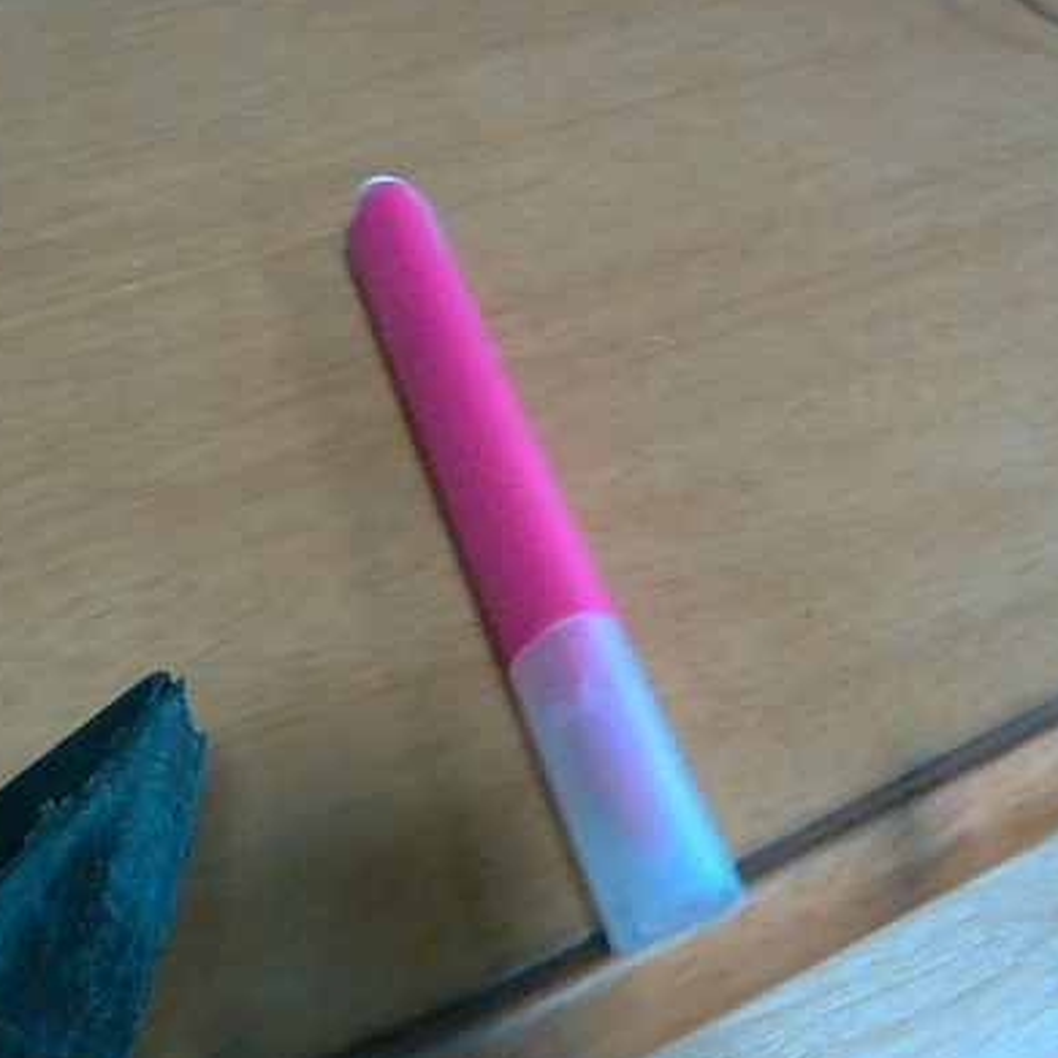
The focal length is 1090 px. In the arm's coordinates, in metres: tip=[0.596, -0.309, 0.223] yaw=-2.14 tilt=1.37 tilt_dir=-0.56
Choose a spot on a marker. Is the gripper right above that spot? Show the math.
Marker: at (647, 926)
Where the gripper would land: (607, 858)
Error right in the image ~ 0.004 m
Error up in the image ~ -0.007 m
Image right, in the arm's axes = (cos(yaw), sin(yaw)) = (cos(-2.14), sin(-2.14)) = (-0.539, -0.842)
Image up, in the arm's axes = (-sin(yaw), cos(yaw)) = (0.842, -0.539)
Move = error right * image right + error up * image up = 0.004 * (-0.539, -0.842) + (-0.007) * (0.842, -0.539) = (-0.008, 0.000) m
Goal = tip + move = (0.596, -0.309) + (-0.008, 0.000) = (0.588, -0.309) m
Length of the move = sqrt((-0.008)**2 + 0.000**2) = 0.008 m
Lined up (within 0.02 m)? 0.008 < 0.02, so yes
